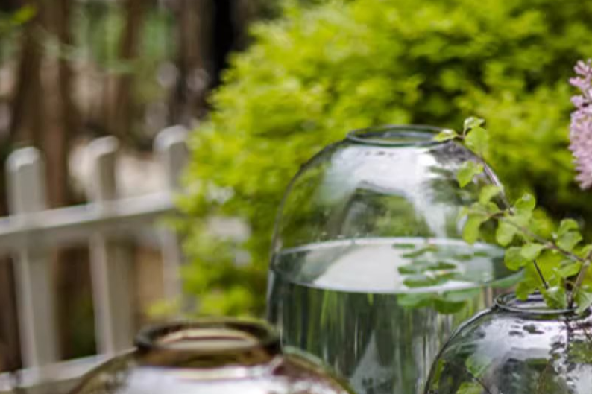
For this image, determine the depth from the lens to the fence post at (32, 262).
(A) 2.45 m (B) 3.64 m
(B) 3.64 m
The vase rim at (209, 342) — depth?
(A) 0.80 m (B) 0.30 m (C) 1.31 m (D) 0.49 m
(C) 1.31 m
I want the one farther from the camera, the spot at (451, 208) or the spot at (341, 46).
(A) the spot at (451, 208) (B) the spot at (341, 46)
(B) the spot at (341, 46)
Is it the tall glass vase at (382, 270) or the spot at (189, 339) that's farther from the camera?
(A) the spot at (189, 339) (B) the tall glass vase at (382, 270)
(B) the tall glass vase at (382, 270)
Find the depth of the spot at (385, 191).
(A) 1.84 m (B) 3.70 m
(A) 1.84 m
